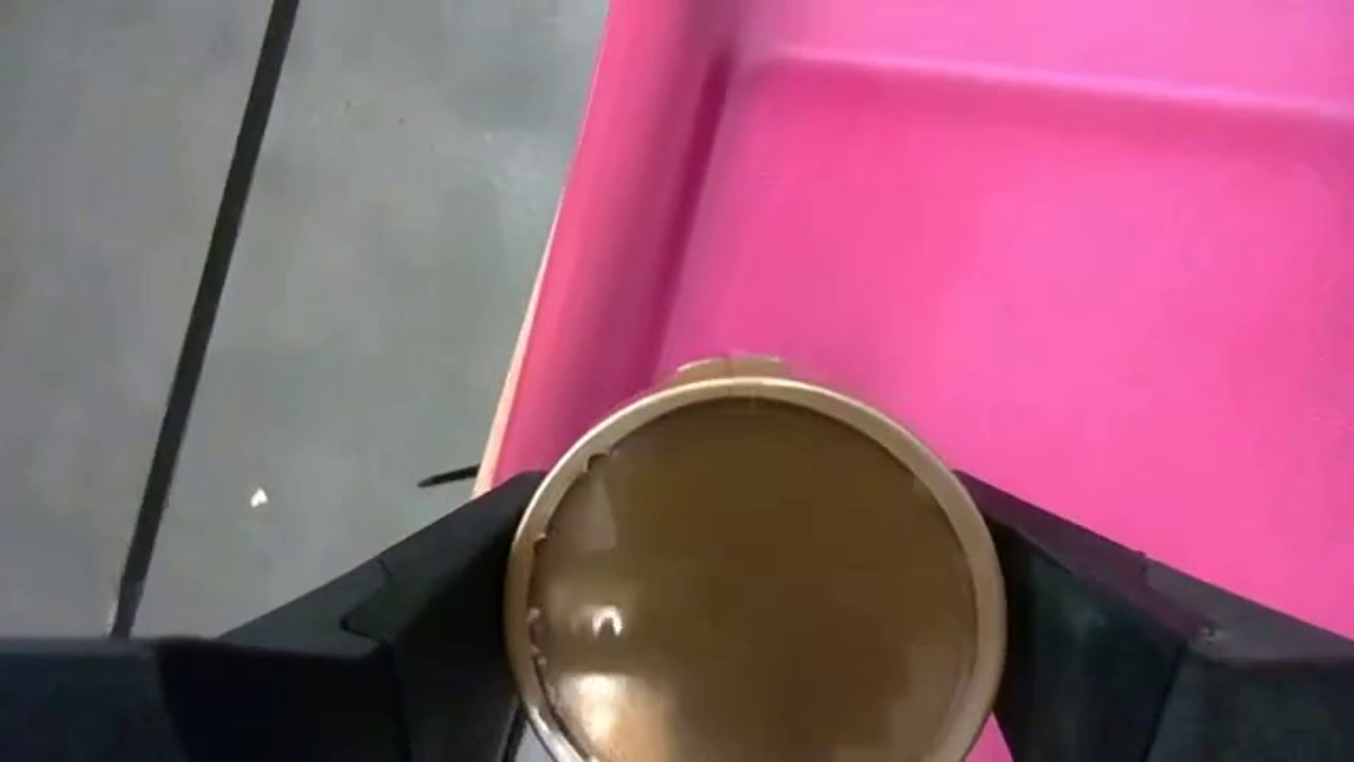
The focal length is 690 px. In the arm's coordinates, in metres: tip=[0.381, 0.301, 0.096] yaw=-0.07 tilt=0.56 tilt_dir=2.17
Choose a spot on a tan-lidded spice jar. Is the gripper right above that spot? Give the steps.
Tan-lidded spice jar: pixel (754, 572)
Spot straight below the gripper: (744, 506)
Gap right in the image ≈ 0.007 m
Gap up in the image ≈ -0.005 m
Image right, in the arm's axes = (cos(yaw), sin(yaw)) = (cos(-0.07), sin(-0.07)) = (0.998, -0.070)
Image up, in the arm's axes = (-sin(yaw), cos(yaw)) = (0.070, 0.998)
Move = gap right × image right + gap up × image up = 0.007 × (0.998, -0.070) + (-0.005) × (0.070, 0.998) = (0.007, -0.005) m
Target = tip + move = (0.381, 0.301) + (0.007, -0.005) = (0.388, 0.296) m
Length of the move = √(0.007² + (-0.005)²) = 0.009 m
Lined up (within 0.02 m)? 0.009 < 0.02, so yes
